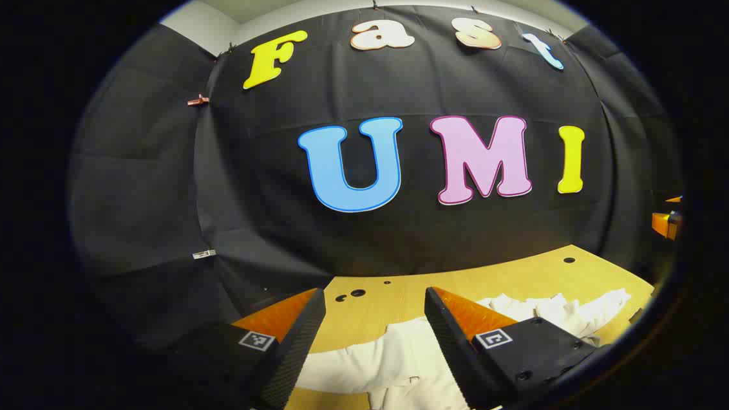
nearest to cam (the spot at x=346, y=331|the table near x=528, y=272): spot at x=346, y=331
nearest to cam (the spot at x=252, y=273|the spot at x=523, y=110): spot at x=523, y=110
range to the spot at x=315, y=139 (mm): 616
